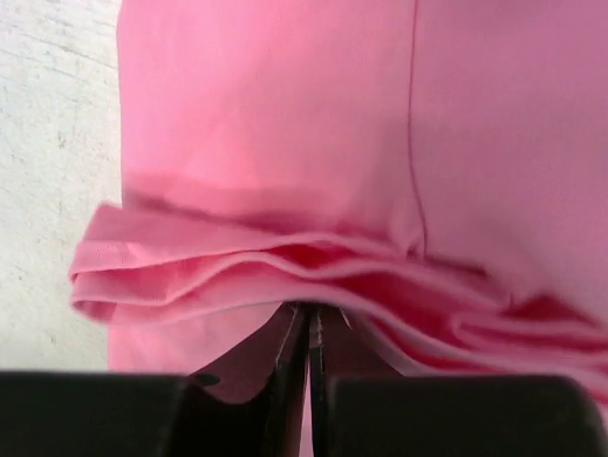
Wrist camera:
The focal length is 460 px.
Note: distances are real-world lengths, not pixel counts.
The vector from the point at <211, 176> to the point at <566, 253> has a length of 11.5cm.
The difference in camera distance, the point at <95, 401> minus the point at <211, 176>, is -13.2cm.
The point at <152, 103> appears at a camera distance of 16.6cm.
